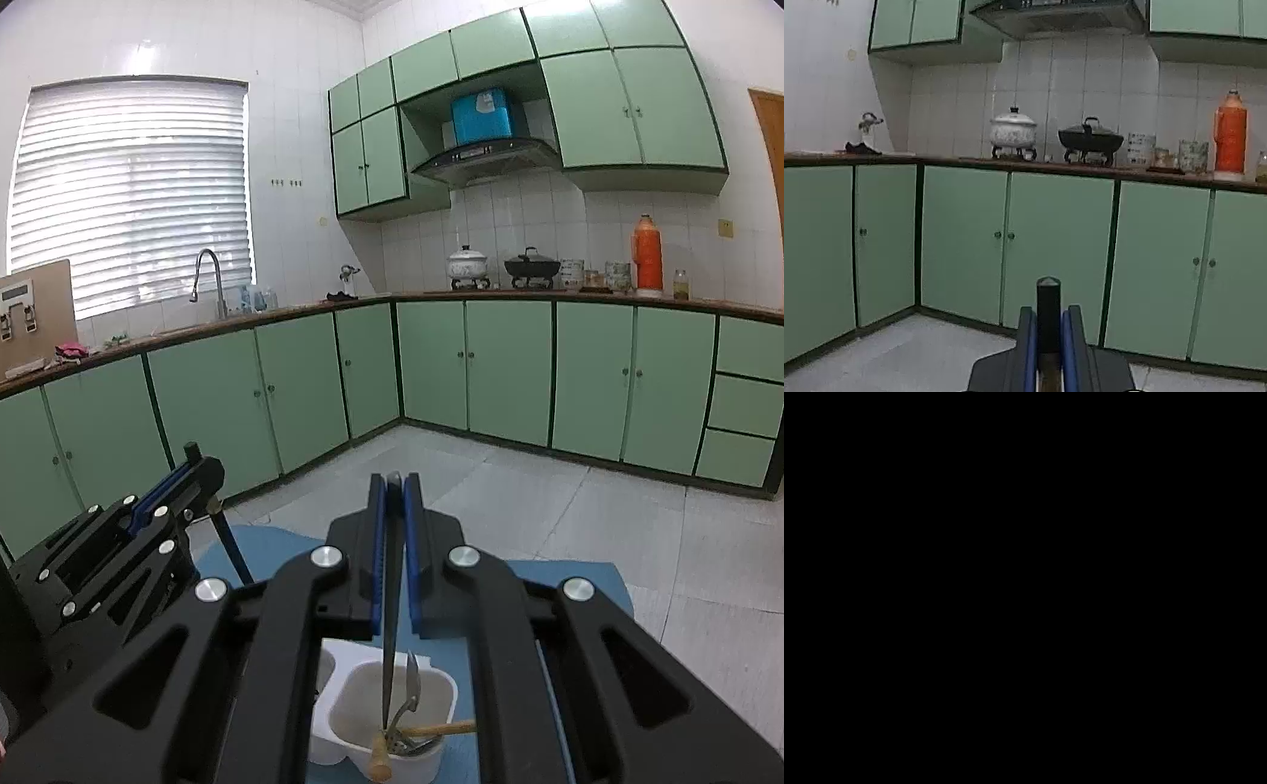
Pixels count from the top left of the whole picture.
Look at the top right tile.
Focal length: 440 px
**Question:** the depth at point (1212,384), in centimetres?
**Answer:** 146.1 cm

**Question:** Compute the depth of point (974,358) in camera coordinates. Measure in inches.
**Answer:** 65.9 in

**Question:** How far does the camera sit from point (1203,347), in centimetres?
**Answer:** 152.7 cm

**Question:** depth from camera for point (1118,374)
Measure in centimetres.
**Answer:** 8.7 cm

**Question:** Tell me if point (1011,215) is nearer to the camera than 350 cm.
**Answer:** Yep

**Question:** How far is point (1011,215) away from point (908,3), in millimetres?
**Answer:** 1311 mm

